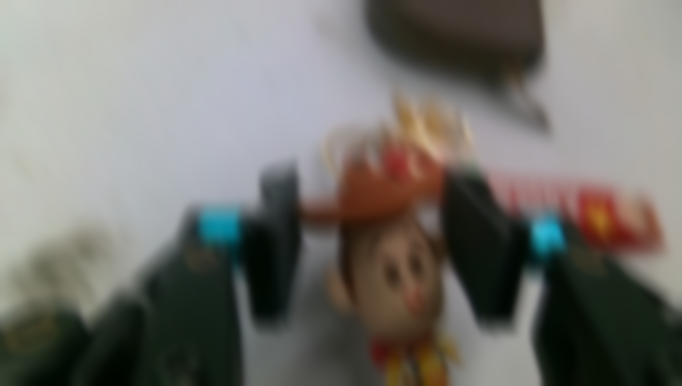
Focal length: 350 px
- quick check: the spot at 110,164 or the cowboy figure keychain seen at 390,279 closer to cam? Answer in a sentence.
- Between the spot at 110,164 and the cowboy figure keychain seen at 390,279, the one more in the foreground is the cowboy figure keychain seen at 390,279.
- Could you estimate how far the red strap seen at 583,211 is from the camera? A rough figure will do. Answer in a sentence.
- The red strap seen at 583,211 appears at a camera distance of 5 in.
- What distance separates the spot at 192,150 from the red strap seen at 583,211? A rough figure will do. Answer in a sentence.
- The straight-line distance between the spot at 192,150 and the red strap seen at 583,211 is 6 in.
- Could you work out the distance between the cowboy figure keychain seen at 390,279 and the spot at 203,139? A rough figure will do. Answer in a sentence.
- The cowboy figure keychain seen at 390,279 and the spot at 203,139 are 4 in apart.
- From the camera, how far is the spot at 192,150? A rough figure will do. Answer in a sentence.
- From the lens, the spot at 192,150 is about 5 in away.
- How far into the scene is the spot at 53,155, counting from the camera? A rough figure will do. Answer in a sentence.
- The spot at 53,155 is at a depth of 5 in.
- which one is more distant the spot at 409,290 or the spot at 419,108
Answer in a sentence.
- Of the two, the spot at 409,290 and the spot at 419,108, the farther is the spot at 419,108.
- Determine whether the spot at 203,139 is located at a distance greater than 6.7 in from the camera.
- No
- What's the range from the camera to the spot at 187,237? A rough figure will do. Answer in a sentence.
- Seen from the camera, the spot at 187,237 lies at a depth of 3 in.
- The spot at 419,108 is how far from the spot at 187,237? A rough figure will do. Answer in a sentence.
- The estimated distance from the spot at 419,108 to the spot at 187,237 is 5 in.
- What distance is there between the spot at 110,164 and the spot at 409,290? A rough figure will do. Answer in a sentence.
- Taking depth into account, the spot at 110,164 and the spot at 409,290 are 4 in apart.
